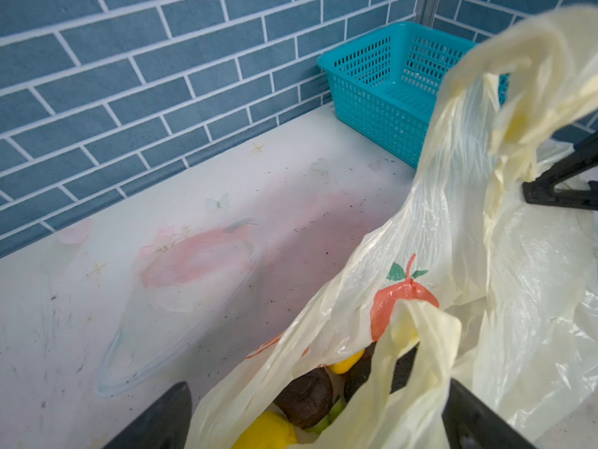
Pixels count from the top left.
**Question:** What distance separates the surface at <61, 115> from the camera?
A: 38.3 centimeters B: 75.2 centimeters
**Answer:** A: 38.3 centimeters

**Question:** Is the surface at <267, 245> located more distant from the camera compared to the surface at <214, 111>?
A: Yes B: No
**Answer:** B: No

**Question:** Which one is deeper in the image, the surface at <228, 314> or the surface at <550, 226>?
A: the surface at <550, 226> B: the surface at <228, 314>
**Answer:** B: the surface at <228, 314>

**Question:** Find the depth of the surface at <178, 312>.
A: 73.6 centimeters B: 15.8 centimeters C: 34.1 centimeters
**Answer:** C: 34.1 centimeters

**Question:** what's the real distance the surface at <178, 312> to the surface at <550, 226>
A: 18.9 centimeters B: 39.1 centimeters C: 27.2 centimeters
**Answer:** B: 39.1 centimeters

